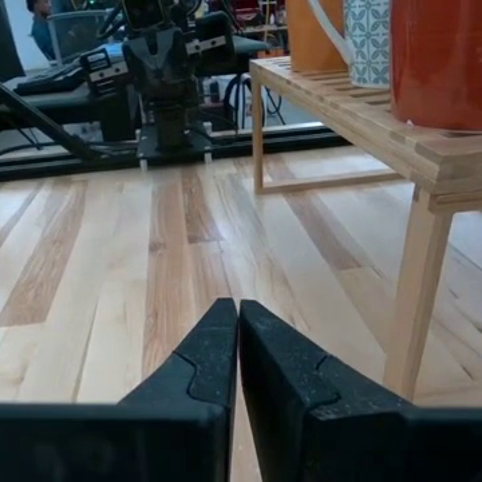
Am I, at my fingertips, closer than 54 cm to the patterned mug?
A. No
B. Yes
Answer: B. Yes
